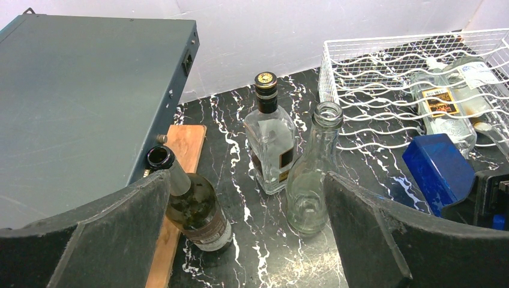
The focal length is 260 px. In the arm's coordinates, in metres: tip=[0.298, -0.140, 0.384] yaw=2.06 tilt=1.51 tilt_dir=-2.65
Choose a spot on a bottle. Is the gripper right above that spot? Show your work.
Bottle: at (269, 125)
Spot straight below the gripper: (268, 282)
Offset right in the image ≈ 0.017 m
Offset up in the image ≈ 0.174 m
Image right, in the arm's axes = (cos(yaw), sin(yaw)) = (cos(2.06), sin(2.06)) = (-0.470, 0.883)
Image up, in the arm's axes = (-sin(yaw), cos(yaw)) = (-0.883, -0.470)
Move = offset right * image right + offset up * image up = 0.017 * (-0.470, 0.883) + 0.174 * (-0.883, -0.470) = (-0.162, -0.067) m
Target = tip + move = (0.298, -0.140) + (-0.162, -0.067) = (0.136, -0.207) m
Distance to move = sqrt((-0.162)^2 + (-0.067)^2) = 0.175 m
Lined up (within 0.02 m)? 0.175 >= 0.02, so no
